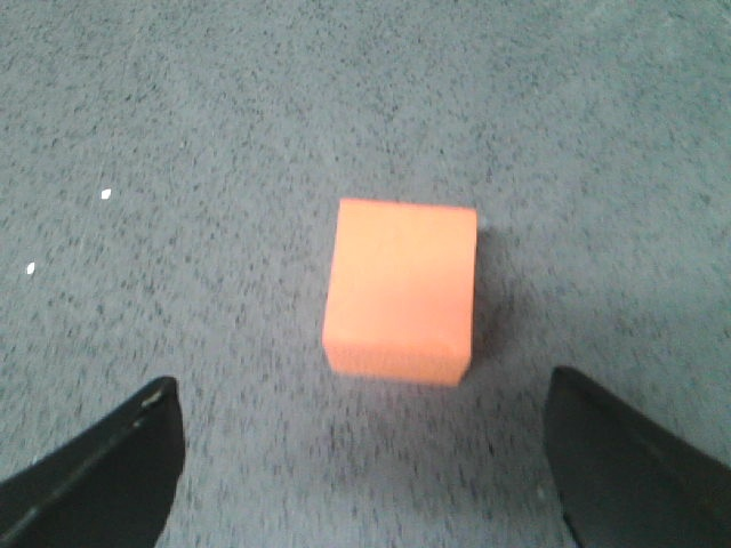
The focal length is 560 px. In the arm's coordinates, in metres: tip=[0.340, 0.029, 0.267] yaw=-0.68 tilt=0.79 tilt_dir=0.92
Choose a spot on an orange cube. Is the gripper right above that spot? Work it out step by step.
Orange cube: pixel (402, 276)
Going straight down, the gripper lands at: (389, 472)
Gap right in the picture ≈ 0.009 m
Gap up in the picture ≈ 0.069 m
Picture right, in the arm's axes = (cos(yaw), sin(yaw)) = (cos(-0.68), sin(-0.68)) = (0.778, -0.629)
Picture up, in the arm's axes = (-sin(yaw), cos(yaw)) = (0.629, 0.778)
Move = gap right * picture right + gap up * picture up = 0.009 * (0.778, -0.629) + 0.069 * (0.629, 0.778) = (0.050, 0.048) m
Target = tip + move = (0.340, 0.029) + (0.050, 0.048) = (0.390, 0.077) m
Distance to move = sqrt(0.050^2 + 0.048^2) = 0.069 m
Lined up (within 0.02 m)? 0.069 >= 0.02, so no
